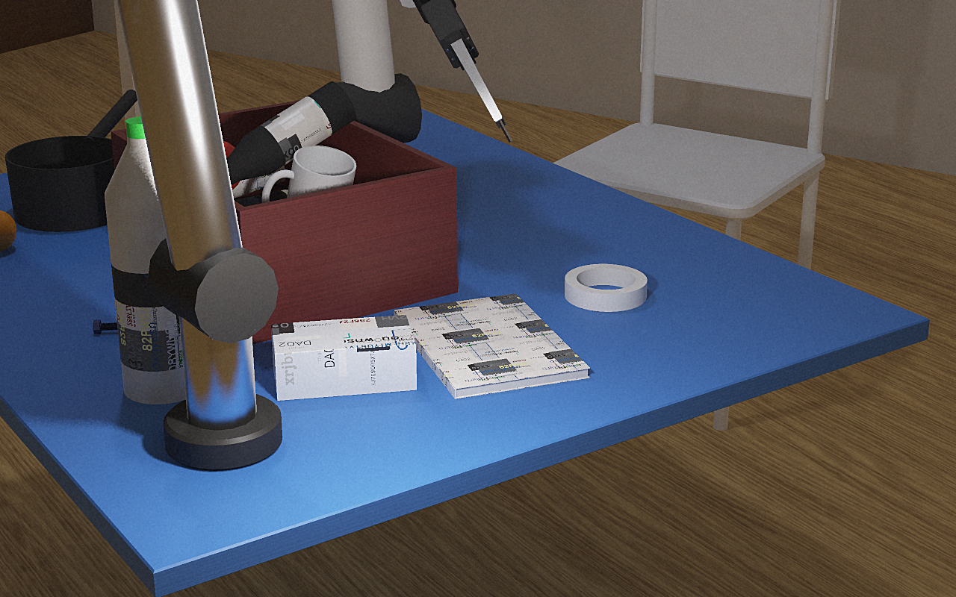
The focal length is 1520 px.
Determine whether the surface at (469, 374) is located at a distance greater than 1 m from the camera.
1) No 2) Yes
2
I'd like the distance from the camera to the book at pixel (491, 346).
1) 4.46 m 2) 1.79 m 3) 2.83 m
2
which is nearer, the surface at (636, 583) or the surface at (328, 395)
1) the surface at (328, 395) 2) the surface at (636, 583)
1
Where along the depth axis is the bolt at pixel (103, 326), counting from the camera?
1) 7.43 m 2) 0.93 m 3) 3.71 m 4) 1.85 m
4
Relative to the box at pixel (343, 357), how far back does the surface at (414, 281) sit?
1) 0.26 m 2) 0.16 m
1
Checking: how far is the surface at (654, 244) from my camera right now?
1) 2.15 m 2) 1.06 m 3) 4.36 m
1
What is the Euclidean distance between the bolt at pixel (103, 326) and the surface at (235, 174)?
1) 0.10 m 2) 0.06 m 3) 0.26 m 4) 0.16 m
3
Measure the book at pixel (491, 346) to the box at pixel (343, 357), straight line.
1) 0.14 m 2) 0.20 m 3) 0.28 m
2
